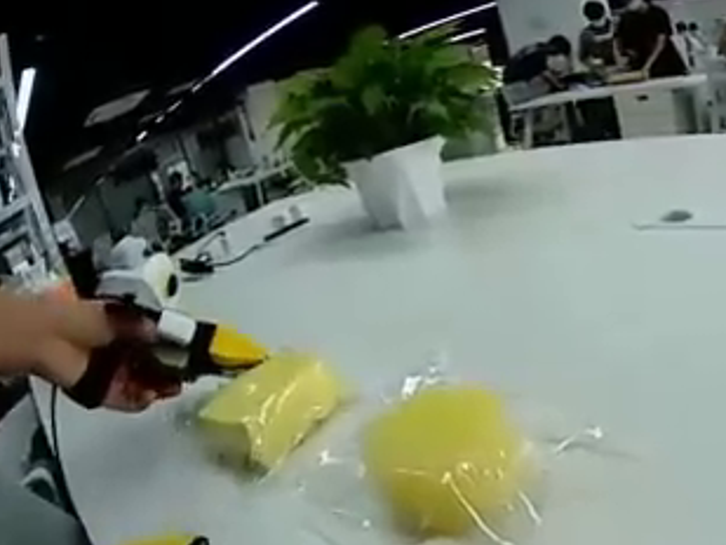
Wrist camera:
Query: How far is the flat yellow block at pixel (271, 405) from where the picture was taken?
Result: 0.332 m
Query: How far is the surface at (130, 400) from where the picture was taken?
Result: 0.403 m
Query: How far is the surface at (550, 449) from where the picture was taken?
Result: 0.240 m
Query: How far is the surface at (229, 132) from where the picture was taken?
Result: 6.487 m
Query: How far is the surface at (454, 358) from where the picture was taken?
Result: 0.370 m
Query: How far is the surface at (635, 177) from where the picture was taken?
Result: 0.667 m
